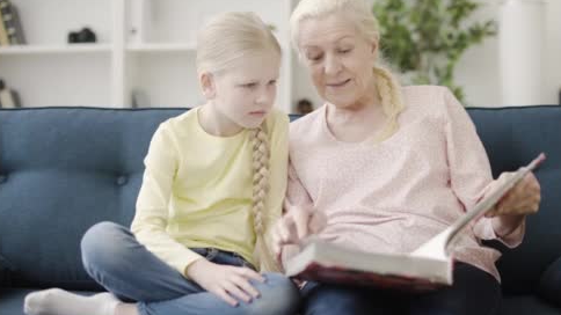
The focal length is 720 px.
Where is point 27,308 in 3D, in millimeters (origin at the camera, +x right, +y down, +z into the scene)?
(-478, 286, 1368)

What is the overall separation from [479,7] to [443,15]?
22cm

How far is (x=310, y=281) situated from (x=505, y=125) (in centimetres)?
69

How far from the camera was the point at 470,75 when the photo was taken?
3.83 metres

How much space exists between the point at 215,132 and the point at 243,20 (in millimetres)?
257

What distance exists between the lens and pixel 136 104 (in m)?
3.81

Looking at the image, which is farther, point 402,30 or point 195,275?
point 402,30

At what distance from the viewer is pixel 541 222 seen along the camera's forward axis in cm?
163

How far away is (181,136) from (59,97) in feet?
8.91

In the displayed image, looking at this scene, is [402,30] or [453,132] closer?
[453,132]

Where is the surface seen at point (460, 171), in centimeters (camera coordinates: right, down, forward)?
(36, 3, 144)

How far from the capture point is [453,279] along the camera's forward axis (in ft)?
4.06

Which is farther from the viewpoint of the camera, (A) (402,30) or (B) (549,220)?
(A) (402,30)

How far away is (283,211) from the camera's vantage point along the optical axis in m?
1.54

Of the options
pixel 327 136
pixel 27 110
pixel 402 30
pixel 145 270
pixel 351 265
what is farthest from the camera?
pixel 402 30

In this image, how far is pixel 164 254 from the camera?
1378 mm

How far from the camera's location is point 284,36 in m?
3.65

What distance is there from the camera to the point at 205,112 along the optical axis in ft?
5.25

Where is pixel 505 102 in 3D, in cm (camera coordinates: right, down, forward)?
(109, -27, 344)

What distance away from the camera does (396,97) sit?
1557mm

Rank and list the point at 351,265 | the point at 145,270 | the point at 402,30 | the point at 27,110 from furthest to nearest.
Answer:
the point at 402,30, the point at 27,110, the point at 145,270, the point at 351,265

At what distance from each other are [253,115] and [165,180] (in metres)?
0.22

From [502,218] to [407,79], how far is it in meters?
2.62
